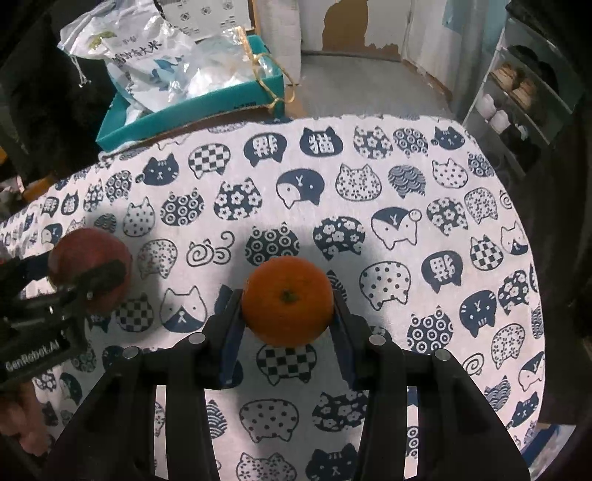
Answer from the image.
- distance from camera to the small round orange mandarin seen at (287, 300) in millimeters?
- 88 millimeters
- I'd like to know which is nearer the camera: the point at (384, 324) or the point at (353, 59).
- The point at (384, 324)
- The point at (329, 308) — depth in millimeters?
- 94 millimeters
- Check if the point at (99, 242) is closer to camera than the point at (109, 192).
- Yes
- Compute the depth of the point at (263, 291) in camera coordinates. (in millimeters)
- 93 millimeters
- Tell me the distance from the viewpoint to the point at (242, 172). (in millimeters)
- 189 millimeters
